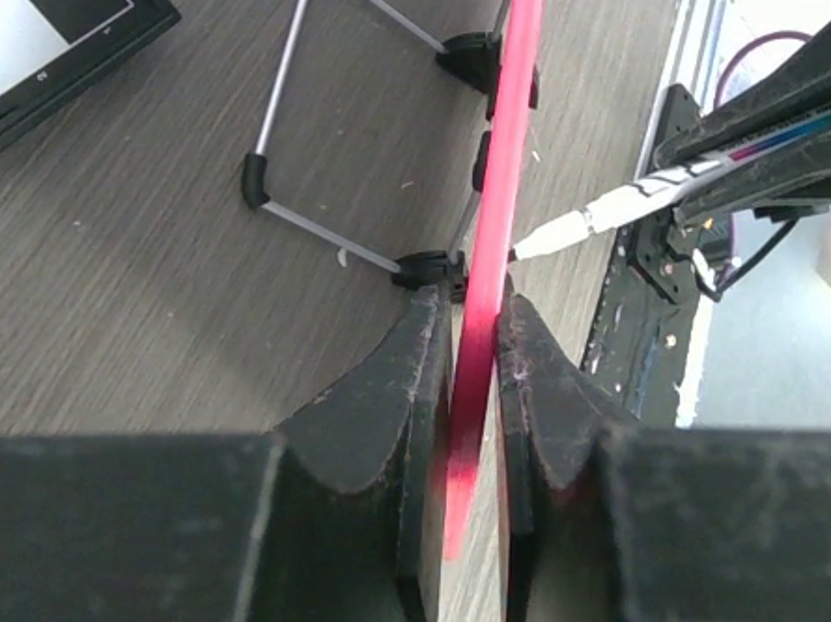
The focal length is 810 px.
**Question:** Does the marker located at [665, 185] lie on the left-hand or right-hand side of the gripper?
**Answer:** right

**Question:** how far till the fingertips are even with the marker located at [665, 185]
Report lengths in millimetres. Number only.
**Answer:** 68

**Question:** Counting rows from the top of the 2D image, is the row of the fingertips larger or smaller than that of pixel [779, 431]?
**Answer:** smaller

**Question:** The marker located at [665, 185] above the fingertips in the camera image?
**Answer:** yes

